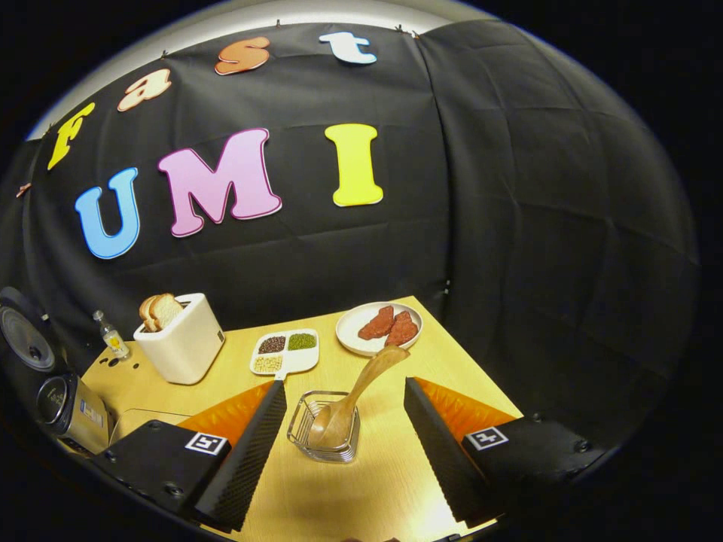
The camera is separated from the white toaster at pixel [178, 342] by 37 centimeters.
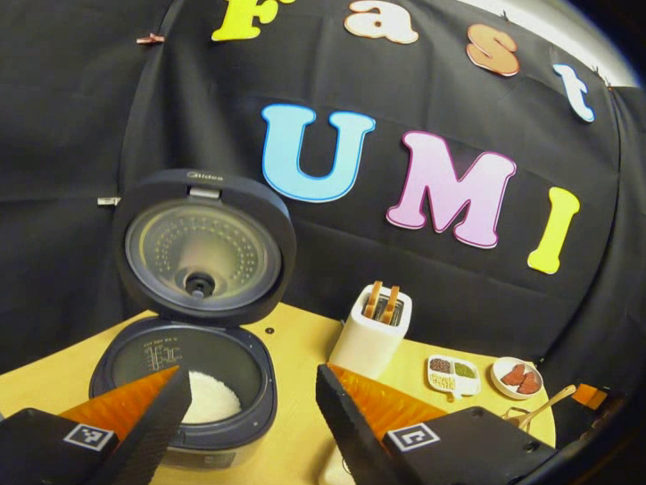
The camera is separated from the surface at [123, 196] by 25 centimeters.
